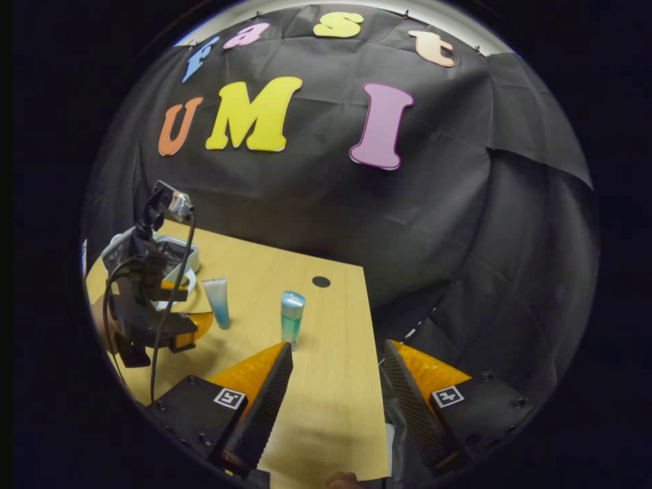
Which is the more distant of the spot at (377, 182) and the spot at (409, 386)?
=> The spot at (377, 182).
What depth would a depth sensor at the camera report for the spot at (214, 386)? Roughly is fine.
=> 0.07 meters.
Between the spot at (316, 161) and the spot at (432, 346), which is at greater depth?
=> The spot at (432, 346).
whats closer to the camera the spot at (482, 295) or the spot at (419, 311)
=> The spot at (482, 295).
